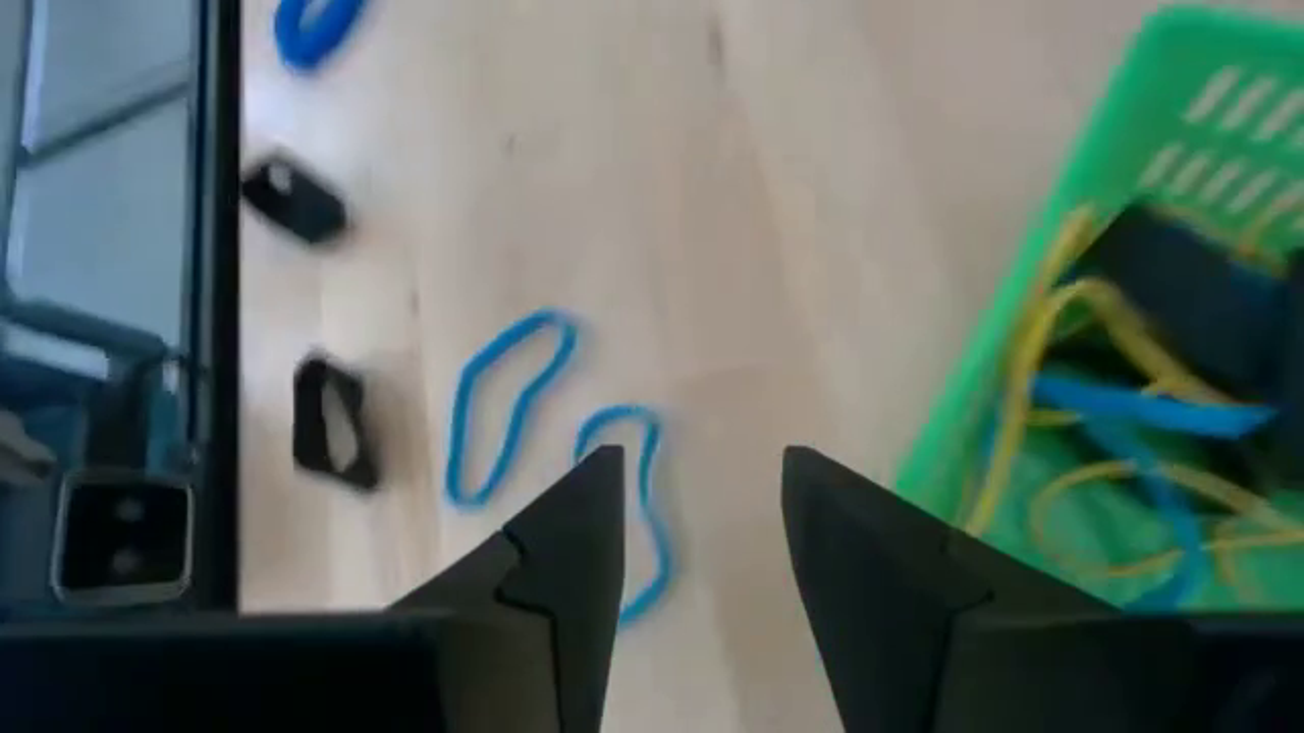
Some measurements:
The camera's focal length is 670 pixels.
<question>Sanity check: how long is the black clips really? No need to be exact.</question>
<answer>Roughly 0.04 m</answer>
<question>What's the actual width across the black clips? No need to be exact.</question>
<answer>Roughly 0.03 m</answer>
